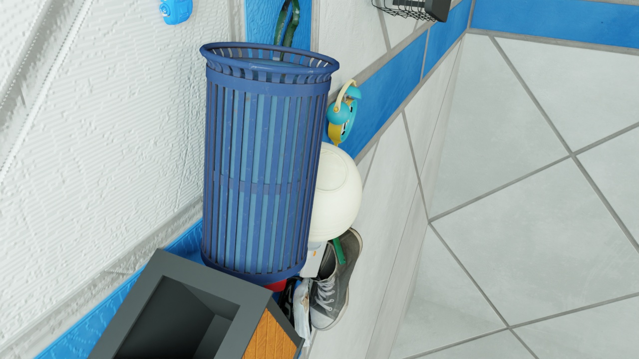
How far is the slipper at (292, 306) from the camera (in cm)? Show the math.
Edges: (302, 278), (303, 346)
Real span across the line of sight ≈ 11.9 cm
Apparent span = sqrt((303 - 302)^2 + (346 - 278)^2) = 68 px
Focal length ≈ 460 px
Distance = focal length * real span / apparent span = 460 * 11.9 / 68 = 80.5 cm
